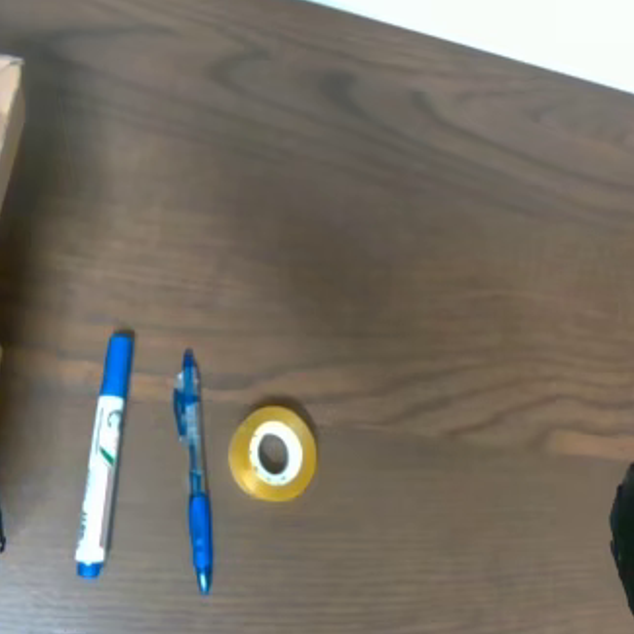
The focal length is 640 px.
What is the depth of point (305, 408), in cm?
42.7
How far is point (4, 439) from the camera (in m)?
0.372
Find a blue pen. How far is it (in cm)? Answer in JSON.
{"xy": [186, 396], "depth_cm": 40.4}
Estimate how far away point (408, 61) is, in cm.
54.6
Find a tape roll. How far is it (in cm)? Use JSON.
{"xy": [274, 422], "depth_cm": 40.3}
